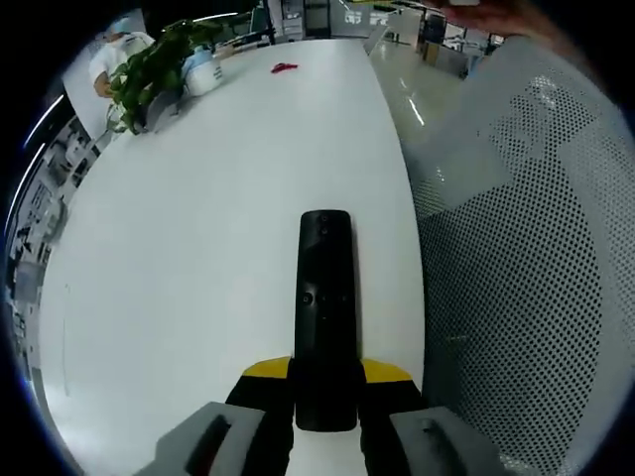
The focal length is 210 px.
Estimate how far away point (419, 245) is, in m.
0.155
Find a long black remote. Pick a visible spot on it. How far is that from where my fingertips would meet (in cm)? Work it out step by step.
Where the fingertips would meet: pixel (324, 336), depth ≈ 12.4 cm
Long black remote: pixel (324, 364), depth ≈ 10.1 cm
Ahead = object depth − fingertip depth = 10.1 − 12.4 = -2.3 cm
Right of the fingertips ≈ 0.1 cm
Down from the fingertips ≈ 0.8 cm
Total distance = √(ahead² + right² + down²) = √((-2.3)² + 0.1² + 0.8²) = 2.4 cm
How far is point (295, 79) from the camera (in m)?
0.326
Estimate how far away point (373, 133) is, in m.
0.219
